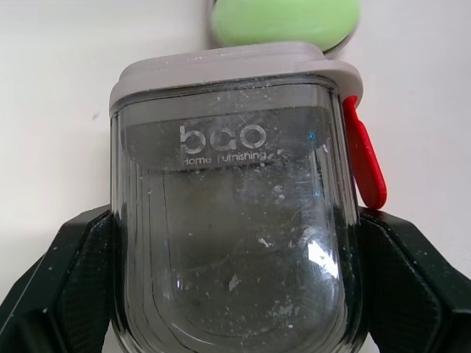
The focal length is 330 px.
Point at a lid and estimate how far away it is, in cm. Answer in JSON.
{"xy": [295, 57], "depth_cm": 8.5}
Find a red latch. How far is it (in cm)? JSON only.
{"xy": [364, 164], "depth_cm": 8.9}
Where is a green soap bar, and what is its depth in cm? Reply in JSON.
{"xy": [321, 19], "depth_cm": 10.6}
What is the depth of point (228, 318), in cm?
7.6
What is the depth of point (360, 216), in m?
0.087
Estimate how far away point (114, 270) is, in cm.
8.6
